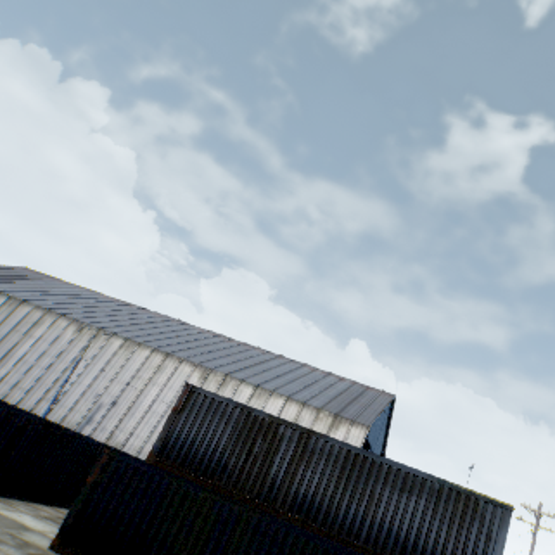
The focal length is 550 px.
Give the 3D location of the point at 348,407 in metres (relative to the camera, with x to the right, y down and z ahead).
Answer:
(6.46, 11.19, 47.92)

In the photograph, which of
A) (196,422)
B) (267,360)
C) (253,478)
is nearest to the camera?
(253,478)

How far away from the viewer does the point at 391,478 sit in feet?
60.6

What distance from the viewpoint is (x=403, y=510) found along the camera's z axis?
707 inches

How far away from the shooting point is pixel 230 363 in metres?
52.4

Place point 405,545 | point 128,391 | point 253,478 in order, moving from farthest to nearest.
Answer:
point 128,391
point 253,478
point 405,545

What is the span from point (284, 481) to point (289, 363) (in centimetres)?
3882

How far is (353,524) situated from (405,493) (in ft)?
6.37

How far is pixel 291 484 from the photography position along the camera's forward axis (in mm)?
19146

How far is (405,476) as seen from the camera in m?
18.4

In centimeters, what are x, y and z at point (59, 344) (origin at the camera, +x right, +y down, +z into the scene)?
(-1863, 587, 5279)

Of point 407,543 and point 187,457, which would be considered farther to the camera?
point 187,457

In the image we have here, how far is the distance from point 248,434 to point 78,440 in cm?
1141

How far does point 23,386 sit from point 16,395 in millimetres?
827

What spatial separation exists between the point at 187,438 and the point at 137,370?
3057 cm

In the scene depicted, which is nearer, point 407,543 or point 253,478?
point 407,543

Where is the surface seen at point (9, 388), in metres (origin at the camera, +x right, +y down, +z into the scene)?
(-21.68, 9.12, 50.57)

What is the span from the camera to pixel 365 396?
52.6m

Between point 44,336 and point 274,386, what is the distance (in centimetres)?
2136

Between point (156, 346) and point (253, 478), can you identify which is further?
point (156, 346)

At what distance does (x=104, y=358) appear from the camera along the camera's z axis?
168 ft

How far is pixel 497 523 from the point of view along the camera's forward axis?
1713cm

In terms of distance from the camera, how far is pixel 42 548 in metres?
17.2
